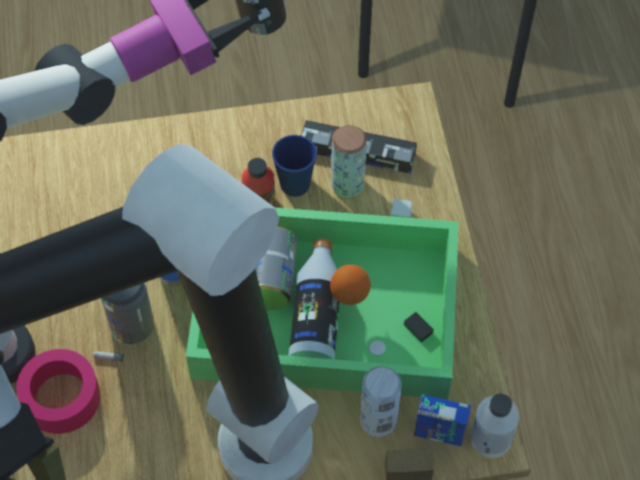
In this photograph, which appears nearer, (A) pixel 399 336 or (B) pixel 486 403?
(B) pixel 486 403

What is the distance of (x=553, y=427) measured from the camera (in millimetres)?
2886

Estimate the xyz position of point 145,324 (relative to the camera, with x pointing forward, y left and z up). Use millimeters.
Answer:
(1938, 257, -124)

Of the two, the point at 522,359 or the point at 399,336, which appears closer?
the point at 399,336

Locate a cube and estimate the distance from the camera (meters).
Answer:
(401, 208), 2.059 meters

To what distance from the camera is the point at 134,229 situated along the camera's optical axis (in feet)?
4.100

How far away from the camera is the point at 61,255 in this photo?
128.0 cm

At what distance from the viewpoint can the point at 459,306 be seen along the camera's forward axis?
2006 mm

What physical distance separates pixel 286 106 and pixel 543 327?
3.536 feet

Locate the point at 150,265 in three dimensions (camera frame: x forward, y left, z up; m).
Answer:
(1.258, 0.162, -0.024)

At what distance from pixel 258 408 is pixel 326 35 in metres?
1.946

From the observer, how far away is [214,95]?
3.345m

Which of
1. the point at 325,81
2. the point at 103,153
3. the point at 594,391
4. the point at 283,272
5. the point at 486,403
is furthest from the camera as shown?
the point at 325,81

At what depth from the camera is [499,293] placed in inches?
120.29

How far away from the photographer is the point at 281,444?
68.32 inches

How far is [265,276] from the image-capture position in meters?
1.943

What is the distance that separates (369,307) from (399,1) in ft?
5.517

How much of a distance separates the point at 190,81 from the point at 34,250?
2111 millimetres
